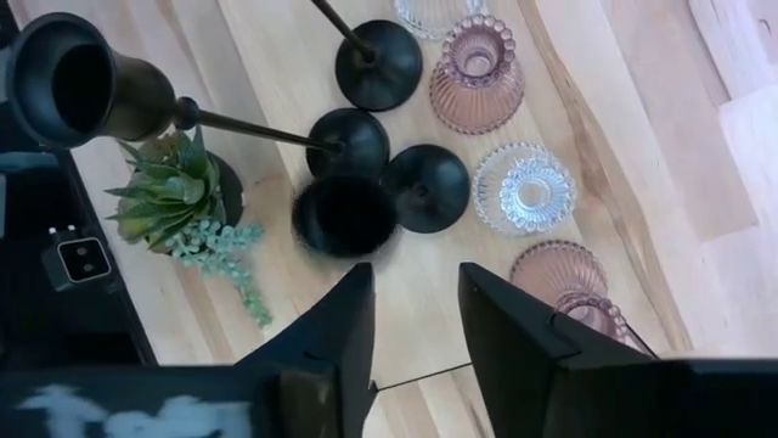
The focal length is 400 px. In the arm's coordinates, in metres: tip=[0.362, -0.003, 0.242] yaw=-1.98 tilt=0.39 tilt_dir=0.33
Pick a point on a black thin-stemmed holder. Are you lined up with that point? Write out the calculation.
Black thin-stemmed holder: pixel (379, 62)
Spot straight below the gripper: (471, 225)
Gap right in the picture: about -0.067 m
Gap up in the picture: about 0.122 m
Picture right, in the arm's axes = (cos(yaw), sin(yaw)) = (cos(-1.98), sin(-1.98)) = (-0.398, -0.917)
Picture up, in the arm's axes = (-sin(yaw), cos(yaw)) = (0.917, -0.398)
Move = gap right * picture right + gap up * picture up = -0.067 * (-0.398, -0.917) + 0.122 * (0.917, -0.398) = (0.139, 0.013) m
Target = tip + move = (0.362, -0.003) + (0.139, 0.013) = (0.501, 0.010) m
Length of the move = sqrt(0.139^2 + 0.013^2) = 0.140 m
Lined up (within 0.02 m)? 0.140 >= 0.02, so no
